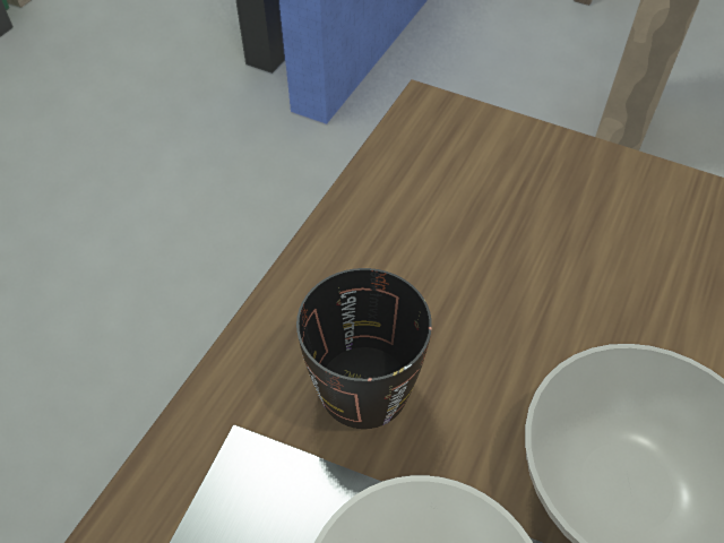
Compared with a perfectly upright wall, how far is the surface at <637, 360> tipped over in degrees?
14°
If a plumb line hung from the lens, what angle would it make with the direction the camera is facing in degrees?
38°
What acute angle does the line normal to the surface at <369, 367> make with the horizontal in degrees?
90°
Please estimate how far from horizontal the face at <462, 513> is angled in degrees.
49°
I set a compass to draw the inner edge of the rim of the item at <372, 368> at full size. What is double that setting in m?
0.07 metres
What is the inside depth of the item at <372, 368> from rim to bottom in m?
0.07 metres
